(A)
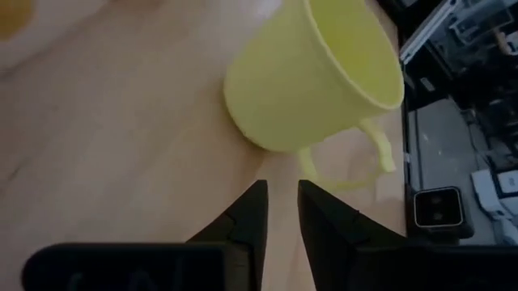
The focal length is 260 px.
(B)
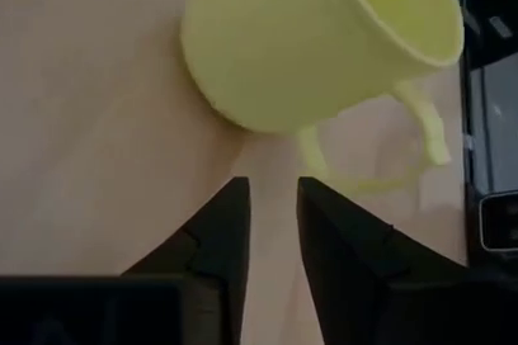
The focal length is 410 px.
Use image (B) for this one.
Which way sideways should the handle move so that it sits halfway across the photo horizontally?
left
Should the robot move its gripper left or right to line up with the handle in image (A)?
right
